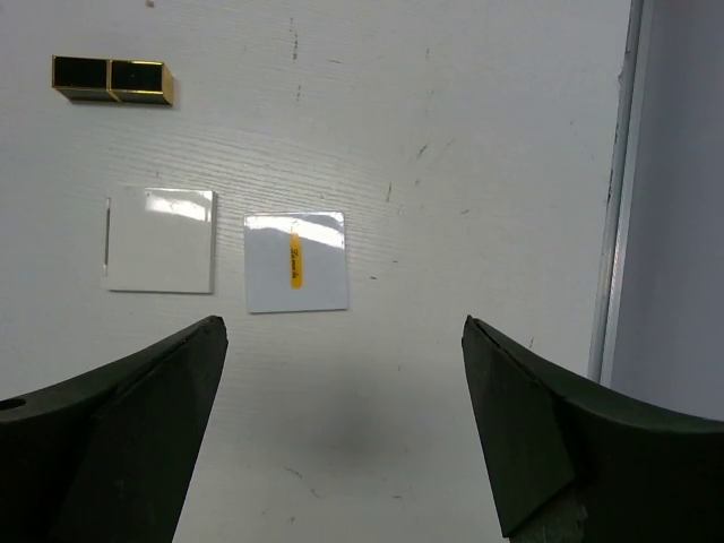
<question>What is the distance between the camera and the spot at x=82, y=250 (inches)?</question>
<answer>12.7in.</answer>
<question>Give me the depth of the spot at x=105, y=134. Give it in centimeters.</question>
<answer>32.6cm.</answer>
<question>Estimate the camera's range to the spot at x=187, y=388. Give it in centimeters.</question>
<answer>11.6cm.</answer>
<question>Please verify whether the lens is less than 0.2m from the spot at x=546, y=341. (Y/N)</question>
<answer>N.</answer>
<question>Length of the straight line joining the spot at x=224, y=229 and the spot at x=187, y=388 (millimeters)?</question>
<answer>235mm.</answer>
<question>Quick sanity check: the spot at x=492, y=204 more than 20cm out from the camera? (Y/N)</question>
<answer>Y.</answer>
